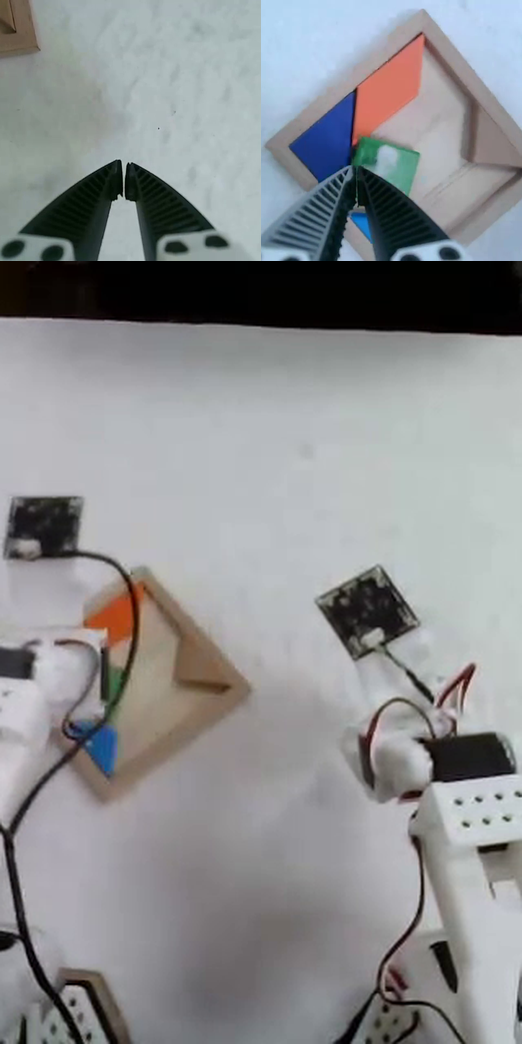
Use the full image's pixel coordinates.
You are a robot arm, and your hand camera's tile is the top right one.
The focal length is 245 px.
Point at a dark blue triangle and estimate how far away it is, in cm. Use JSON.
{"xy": [327, 144], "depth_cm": 14.1}
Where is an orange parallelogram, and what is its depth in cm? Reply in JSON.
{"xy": [390, 90], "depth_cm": 14.4}
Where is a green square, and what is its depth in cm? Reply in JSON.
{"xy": [386, 163], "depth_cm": 14.1}
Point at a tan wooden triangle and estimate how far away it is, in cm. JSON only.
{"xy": [490, 144], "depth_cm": 14.9}
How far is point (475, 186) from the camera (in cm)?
15.2
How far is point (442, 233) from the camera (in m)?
0.084
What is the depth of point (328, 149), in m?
0.141
